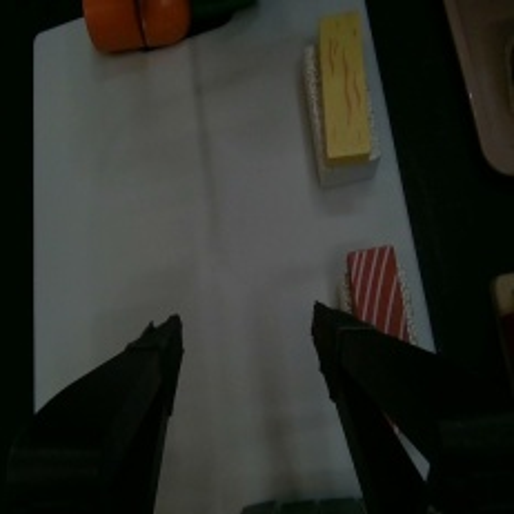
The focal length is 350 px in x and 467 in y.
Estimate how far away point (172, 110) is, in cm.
29.1
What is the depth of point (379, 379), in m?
0.09
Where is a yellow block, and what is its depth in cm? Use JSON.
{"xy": [346, 94], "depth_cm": 22.7}
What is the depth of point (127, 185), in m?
0.28
